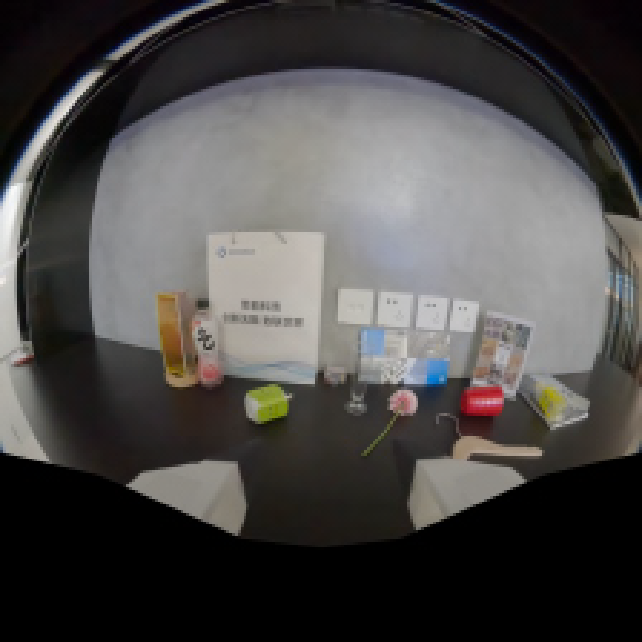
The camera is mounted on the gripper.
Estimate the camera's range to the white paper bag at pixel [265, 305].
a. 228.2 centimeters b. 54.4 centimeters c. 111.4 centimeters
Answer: b
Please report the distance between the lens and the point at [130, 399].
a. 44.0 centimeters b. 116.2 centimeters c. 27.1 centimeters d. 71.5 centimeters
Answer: a
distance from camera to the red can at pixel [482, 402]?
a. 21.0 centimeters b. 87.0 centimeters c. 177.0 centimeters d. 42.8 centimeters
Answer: d
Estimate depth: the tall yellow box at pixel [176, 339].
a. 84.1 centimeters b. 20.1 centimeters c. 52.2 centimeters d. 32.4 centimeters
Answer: c
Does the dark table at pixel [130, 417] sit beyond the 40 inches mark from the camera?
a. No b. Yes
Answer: a
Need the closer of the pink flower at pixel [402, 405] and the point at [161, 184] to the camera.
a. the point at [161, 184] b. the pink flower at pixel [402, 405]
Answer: b
